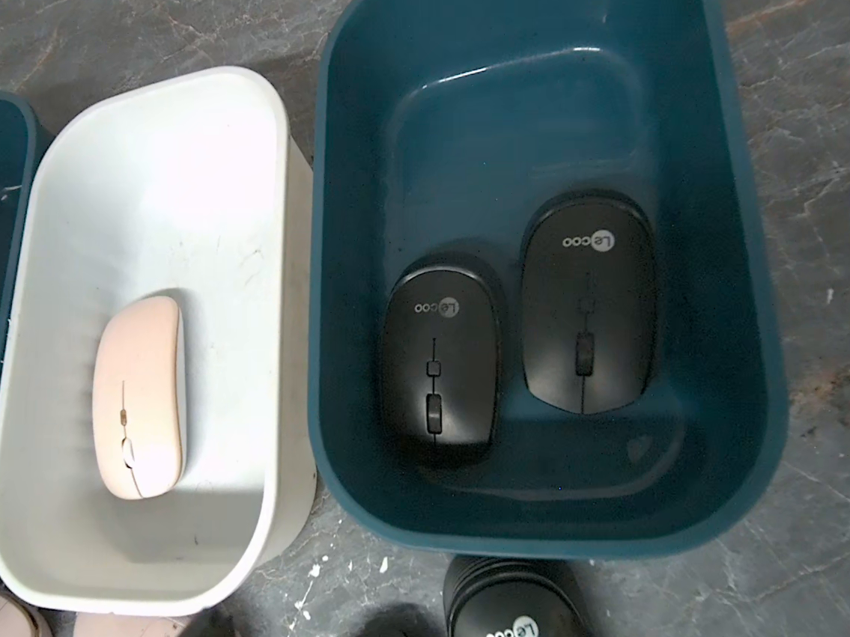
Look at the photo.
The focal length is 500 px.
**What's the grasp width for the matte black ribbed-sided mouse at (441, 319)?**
approximately 0.054 m

